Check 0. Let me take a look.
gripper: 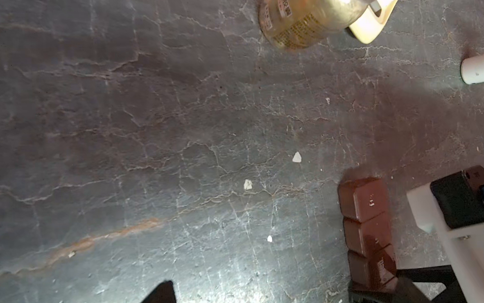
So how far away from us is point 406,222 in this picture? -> Around 11.2 inches
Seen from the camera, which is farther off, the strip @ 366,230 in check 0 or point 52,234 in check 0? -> The strip @ 366,230 in check 0
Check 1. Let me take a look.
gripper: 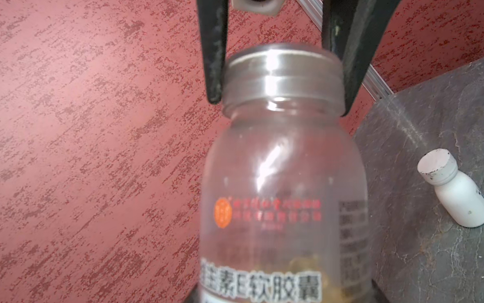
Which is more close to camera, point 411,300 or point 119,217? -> Point 411,300
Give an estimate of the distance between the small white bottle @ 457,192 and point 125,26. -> Around 22.1 inches
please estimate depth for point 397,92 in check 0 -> Around 11.1 inches
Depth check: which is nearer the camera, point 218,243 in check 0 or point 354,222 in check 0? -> Point 218,243 in check 0
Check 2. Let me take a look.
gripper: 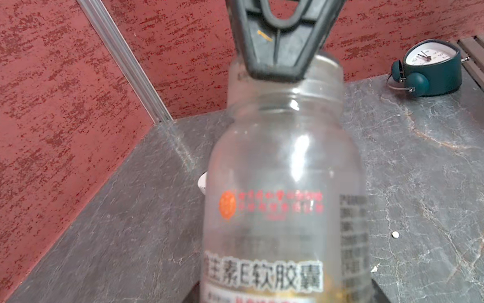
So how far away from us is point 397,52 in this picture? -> Around 21.3 inches
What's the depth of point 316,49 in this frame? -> Around 2.8 inches
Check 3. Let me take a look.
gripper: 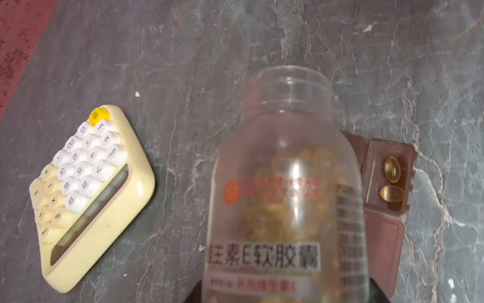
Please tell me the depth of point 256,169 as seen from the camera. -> Around 2.9 inches
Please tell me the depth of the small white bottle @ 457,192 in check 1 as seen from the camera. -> Around 9.0 inches
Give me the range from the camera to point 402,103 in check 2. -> Around 16.7 inches
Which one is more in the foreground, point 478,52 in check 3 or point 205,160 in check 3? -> Point 478,52 in check 3
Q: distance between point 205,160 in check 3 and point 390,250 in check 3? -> Around 6.4 inches
